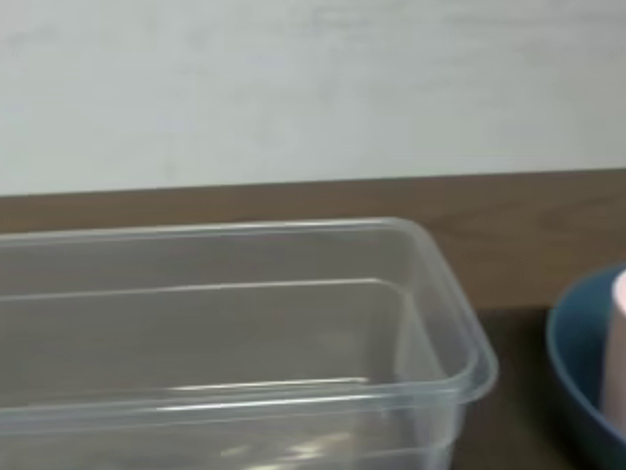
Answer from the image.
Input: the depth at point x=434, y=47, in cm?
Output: I'd say 58.0cm.
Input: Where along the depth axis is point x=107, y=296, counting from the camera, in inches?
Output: Point x=107, y=296 sits about 12.8in away.
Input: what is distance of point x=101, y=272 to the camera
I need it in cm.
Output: About 31.9cm.
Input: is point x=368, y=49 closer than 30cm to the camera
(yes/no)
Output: no
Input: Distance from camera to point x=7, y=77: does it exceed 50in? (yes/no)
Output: no
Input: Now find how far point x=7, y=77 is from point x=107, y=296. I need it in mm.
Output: Around 317mm, point to point.
